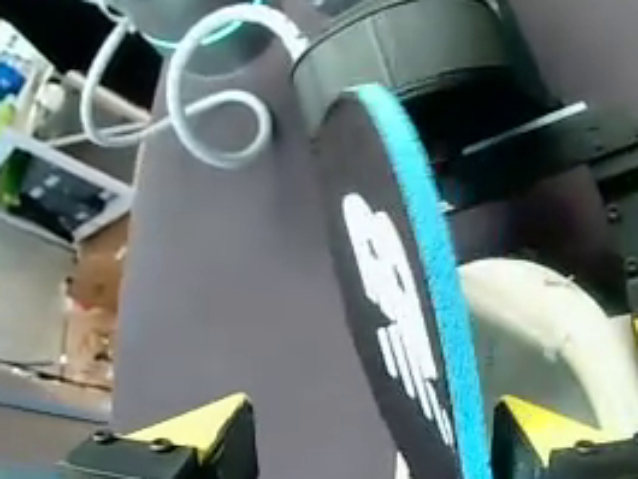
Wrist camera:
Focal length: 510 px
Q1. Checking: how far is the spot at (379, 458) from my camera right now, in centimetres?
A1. 24.8 centimetres

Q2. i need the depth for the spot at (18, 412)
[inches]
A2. 24.9 inches

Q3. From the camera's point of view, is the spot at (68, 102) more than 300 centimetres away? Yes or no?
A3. no

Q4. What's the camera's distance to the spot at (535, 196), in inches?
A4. 9.3 inches

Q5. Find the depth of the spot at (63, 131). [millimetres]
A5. 1780 millimetres

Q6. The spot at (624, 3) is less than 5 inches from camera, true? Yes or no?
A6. no

